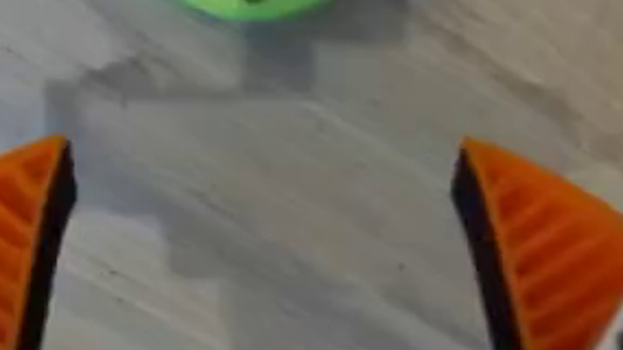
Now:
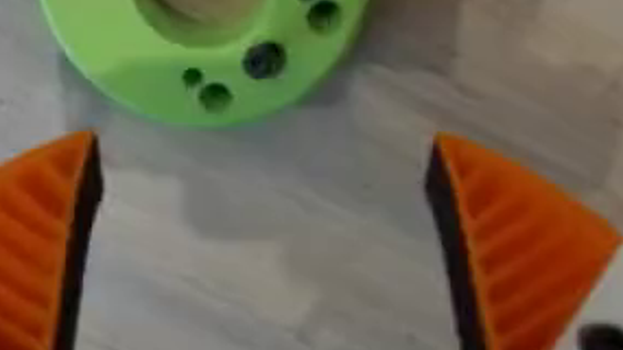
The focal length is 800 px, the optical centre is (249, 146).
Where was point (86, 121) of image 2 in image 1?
[125, 11]
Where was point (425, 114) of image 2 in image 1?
[434, 35]
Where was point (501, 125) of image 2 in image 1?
[500, 50]
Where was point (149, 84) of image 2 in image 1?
out of view
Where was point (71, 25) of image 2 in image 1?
out of view
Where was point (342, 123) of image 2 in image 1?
[359, 39]
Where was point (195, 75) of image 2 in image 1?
out of view
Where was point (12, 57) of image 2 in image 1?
out of view
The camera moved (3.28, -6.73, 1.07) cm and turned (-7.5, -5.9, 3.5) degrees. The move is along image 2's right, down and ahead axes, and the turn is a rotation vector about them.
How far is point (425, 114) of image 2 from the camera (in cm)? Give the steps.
In image 1: (434, 35)
Lens distortion: small
Without the rotation = (434, 35) rotated by (7.5, 5.9, -3.5) degrees = (519, -94)
Parallax in y = -94 − 114 = -208 px
Pixels from centre = -94 − 146 = -240 px
Depth = (focal length × move down − pixels from centre × move ahead) ÷ parallax = (800 × (-6.73) − (-240) × 1.07) ÷ (-208) = (-5384 − (-256.8)) ÷ (-208) = -5127.2 ÷ (-208) = 24.6 cm
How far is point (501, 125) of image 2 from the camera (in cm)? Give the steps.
In image 1: (500, 50)
Lens distortion: small
Without the rotation = (500, 50) rotated by (7.5, 5.9, -3.5) degrees = (592, -84)
Parallax in y = -84 − 125 = -209 px
Pixels from centre = -84 − 146 = -230 px
Depth = (focal length × move down − pixels from centre × move ahead) ÷ parallax = (800 × (-6.73) − (-230) × 1.07) ÷ (-209) = (-5384 − (-246.1)) ÷ (-209) = -5137.9 ÷ (-209) = 24.6 cm
